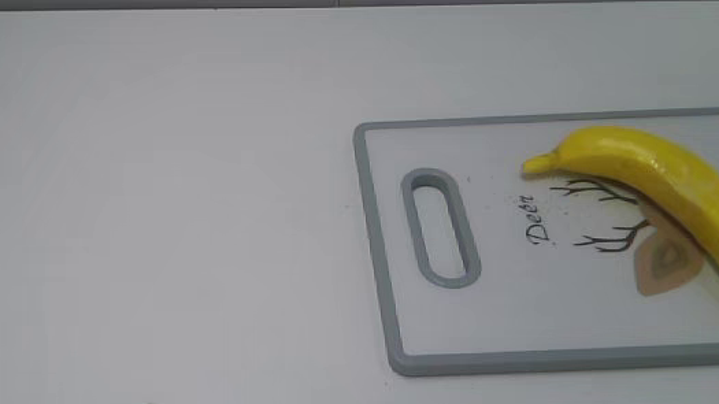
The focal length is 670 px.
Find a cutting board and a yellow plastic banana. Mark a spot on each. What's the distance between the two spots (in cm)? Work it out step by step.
Cutting board: at (508, 273), depth ≈ 42.6 cm
Yellow plastic banana: at (663, 170), depth ≈ 44.1 cm
Difference in the image plane ≈ 12.4 cm
Depth difference = 44.1 - 42.6 = 1.5 cm
Straight-line distance = √(difference in the image plane² + depth difference²) = √(12.4² + 1.5²) = 12.5 cm
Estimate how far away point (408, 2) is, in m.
0.668
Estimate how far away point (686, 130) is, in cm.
51.2
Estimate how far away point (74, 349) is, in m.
0.402
